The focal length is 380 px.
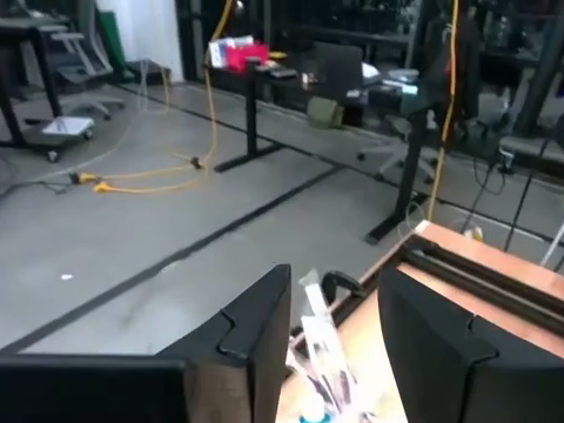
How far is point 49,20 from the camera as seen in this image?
2804 millimetres

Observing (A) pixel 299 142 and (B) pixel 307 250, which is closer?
(B) pixel 307 250

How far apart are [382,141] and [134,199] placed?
2.24 meters

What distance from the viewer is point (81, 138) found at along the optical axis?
329.9 centimetres

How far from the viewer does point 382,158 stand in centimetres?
330.1

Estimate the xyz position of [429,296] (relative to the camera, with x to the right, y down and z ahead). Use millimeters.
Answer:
(33, 19, 82)

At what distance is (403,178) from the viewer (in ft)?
7.78

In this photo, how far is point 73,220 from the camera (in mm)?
2379

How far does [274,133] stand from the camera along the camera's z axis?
3776 millimetres

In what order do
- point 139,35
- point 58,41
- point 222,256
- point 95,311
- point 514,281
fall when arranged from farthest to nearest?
point 139,35, point 58,41, point 222,256, point 95,311, point 514,281

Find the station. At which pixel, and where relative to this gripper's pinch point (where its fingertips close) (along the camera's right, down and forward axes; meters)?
(324, 364), offset (0.029, 0.135, 0.272)

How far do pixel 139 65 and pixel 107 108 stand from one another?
1032 millimetres

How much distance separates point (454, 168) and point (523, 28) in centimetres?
118.4

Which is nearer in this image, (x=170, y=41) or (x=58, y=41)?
(x=58, y=41)

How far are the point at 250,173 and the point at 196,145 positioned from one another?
73.5 centimetres

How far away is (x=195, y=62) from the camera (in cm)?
511.0

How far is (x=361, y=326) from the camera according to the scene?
23.92 inches

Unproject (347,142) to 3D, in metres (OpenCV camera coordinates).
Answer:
(0.627, -0.656, 3.621)
